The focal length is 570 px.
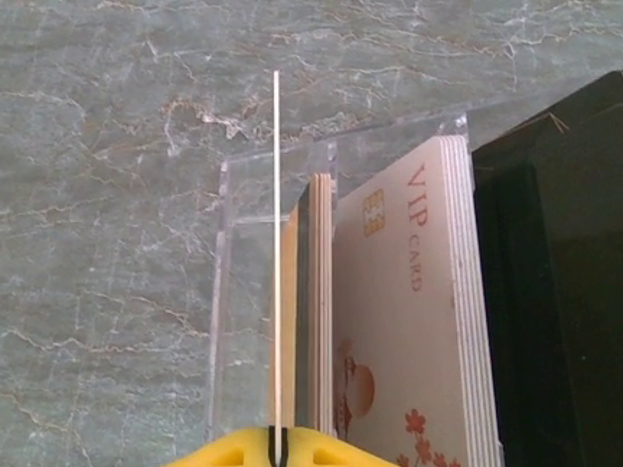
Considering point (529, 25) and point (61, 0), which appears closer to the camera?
point (529, 25)

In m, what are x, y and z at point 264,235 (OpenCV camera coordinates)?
(-0.017, 0.001, 0.203)

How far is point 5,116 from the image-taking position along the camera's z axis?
0.26 meters

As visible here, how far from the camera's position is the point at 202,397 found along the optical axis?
0.18 m

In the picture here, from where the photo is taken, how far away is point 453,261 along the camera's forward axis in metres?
0.12

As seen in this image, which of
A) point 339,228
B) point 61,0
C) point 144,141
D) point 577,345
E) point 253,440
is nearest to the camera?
point 253,440

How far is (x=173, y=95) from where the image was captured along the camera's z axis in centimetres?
23.8

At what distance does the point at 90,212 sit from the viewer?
22.4 centimetres

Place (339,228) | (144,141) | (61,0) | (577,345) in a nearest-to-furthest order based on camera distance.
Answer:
(577,345) < (339,228) < (144,141) < (61,0)

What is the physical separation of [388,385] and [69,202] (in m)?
0.16

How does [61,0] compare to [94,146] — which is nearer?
[94,146]

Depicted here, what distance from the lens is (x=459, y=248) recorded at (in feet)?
0.41

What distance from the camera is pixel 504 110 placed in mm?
203

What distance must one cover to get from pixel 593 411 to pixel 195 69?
198 millimetres

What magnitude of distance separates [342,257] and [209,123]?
10.0 cm

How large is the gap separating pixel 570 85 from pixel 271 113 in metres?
0.11

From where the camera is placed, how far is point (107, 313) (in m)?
0.20

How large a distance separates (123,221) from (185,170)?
3.1 cm

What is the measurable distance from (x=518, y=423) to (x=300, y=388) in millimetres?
47

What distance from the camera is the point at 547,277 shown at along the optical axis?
12.2cm

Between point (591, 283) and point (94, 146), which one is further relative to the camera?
point (94, 146)

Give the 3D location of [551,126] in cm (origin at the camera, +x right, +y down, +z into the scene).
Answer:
(5.4, -2.4, 13.1)

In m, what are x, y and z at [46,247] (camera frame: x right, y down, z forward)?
(-0.107, 0.006, 0.222)
